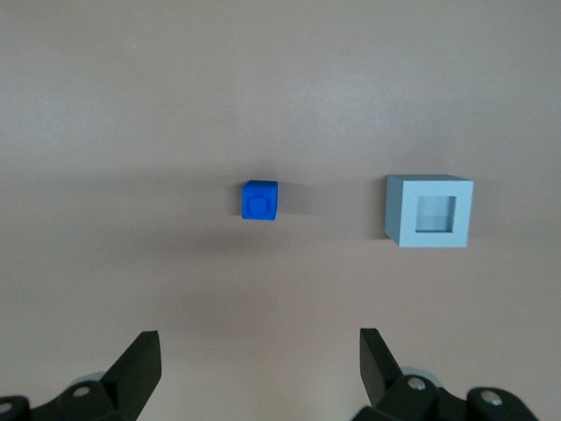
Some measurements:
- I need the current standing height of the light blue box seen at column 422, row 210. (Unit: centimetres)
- 8.0 centimetres.
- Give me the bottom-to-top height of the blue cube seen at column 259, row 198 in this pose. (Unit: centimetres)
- 7.7 centimetres.
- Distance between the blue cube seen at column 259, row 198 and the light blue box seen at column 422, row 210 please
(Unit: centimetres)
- 21.9 centimetres.
